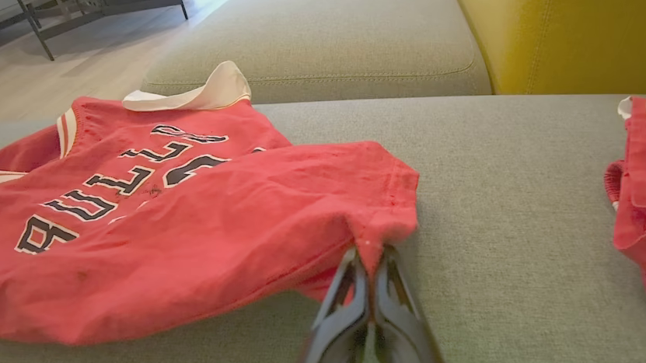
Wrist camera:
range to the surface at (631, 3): 0.36m
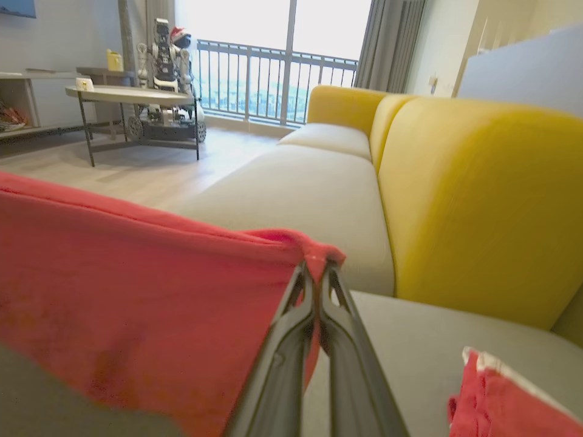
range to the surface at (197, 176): 1.84m
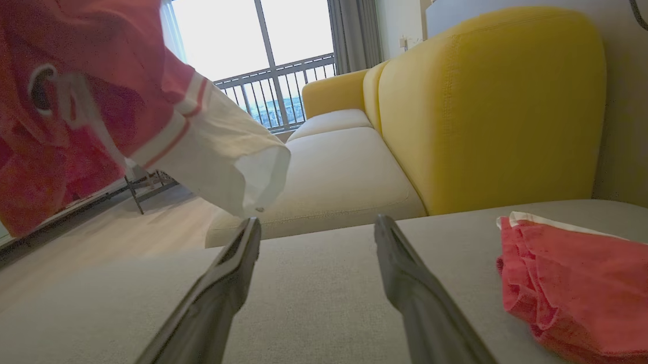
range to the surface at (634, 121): 0.39m
